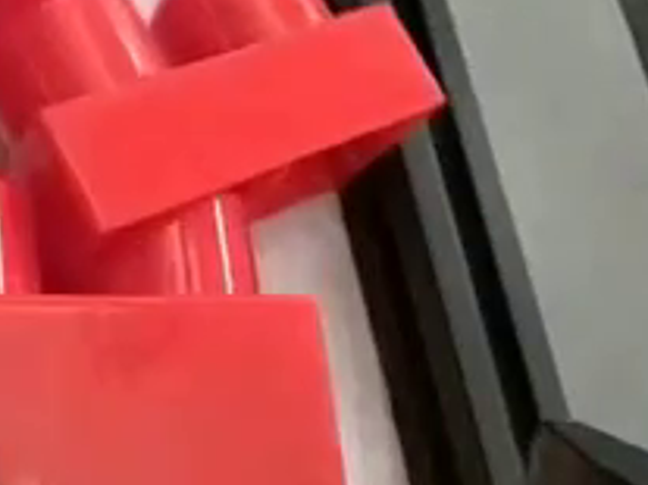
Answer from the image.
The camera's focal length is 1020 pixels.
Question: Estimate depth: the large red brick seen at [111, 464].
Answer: 122mm

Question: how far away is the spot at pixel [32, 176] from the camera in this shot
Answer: 138mm

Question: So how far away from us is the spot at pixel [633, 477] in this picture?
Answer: 93mm

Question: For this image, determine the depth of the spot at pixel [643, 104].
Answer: 1707mm

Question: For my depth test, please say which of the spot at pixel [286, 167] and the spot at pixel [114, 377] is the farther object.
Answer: the spot at pixel [286, 167]

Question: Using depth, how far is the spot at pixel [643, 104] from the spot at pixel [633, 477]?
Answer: 1694mm

